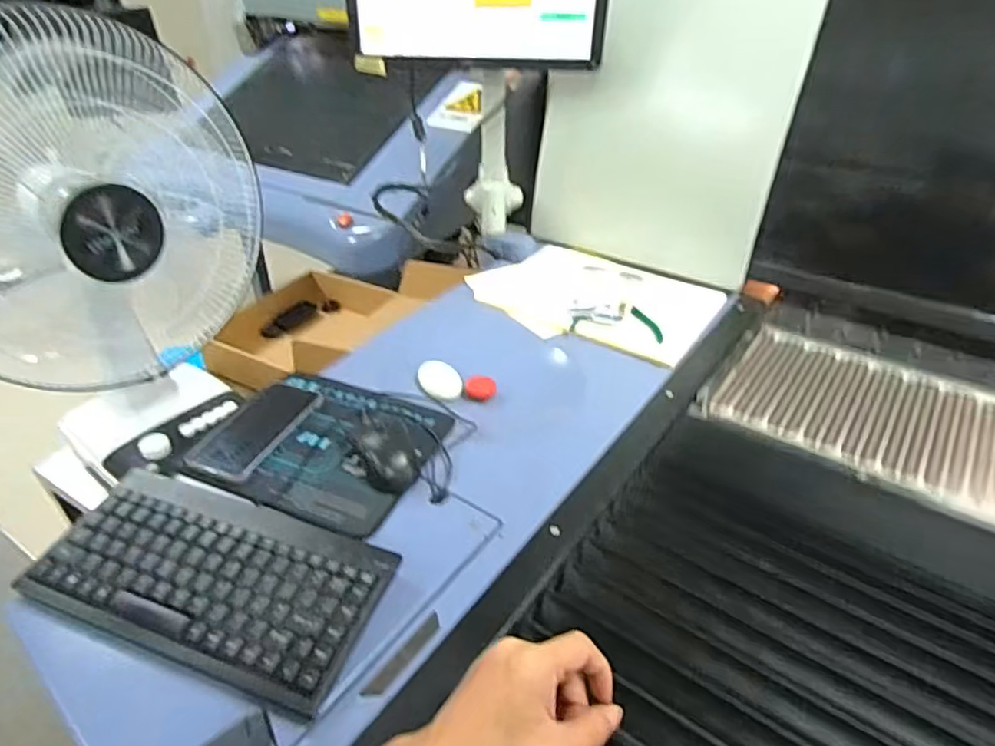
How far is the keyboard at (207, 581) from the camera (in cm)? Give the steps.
Opposite edges: (70, 527), (352, 649)
Real span ≈ 26.1 cm
Span in pixels = √((352 − 70)² + (649 − 527)²) = 307 px
Focal length ≈ 610 px
Depth = focal length × real span ÷ span in pixels = 610 × 26.1 ÷ 307 = 51.9 cm
